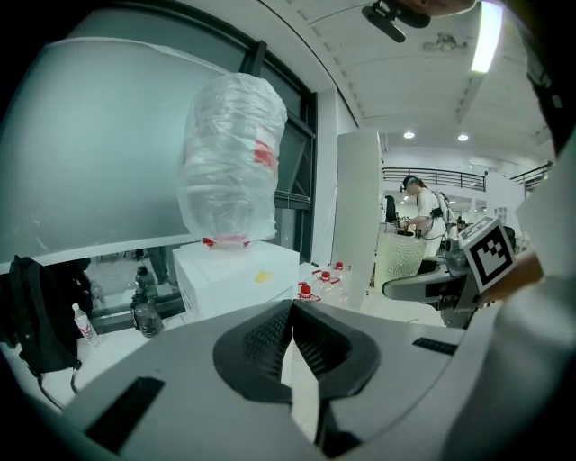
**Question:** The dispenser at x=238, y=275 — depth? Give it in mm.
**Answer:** 246 mm

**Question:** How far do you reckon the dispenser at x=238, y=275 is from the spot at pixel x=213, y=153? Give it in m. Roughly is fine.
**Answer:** 0.25 m

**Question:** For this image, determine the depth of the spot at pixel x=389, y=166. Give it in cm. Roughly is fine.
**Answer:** 537 cm

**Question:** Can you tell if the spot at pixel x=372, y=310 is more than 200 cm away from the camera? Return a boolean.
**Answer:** False

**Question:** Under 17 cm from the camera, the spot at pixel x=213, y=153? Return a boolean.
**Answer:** False

